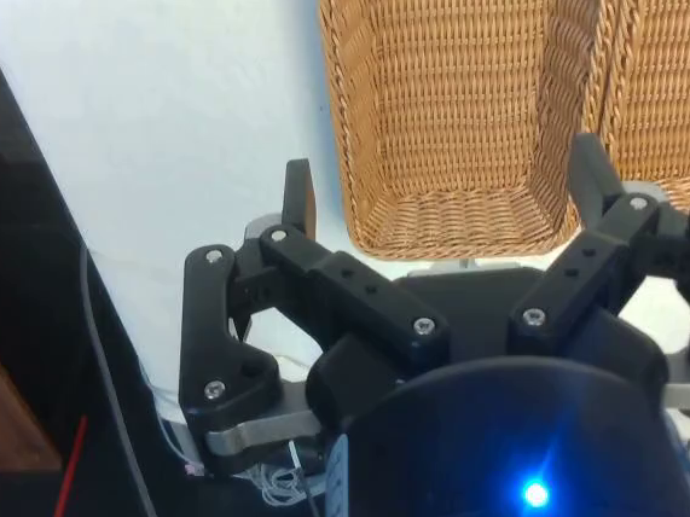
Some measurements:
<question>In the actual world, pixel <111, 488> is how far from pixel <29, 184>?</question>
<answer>My estimate is 82.4 centimetres.</answer>
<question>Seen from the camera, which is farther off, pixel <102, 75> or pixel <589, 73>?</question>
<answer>The farther one is pixel <102, 75>.</answer>
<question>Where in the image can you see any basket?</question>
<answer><447, 218></answer>
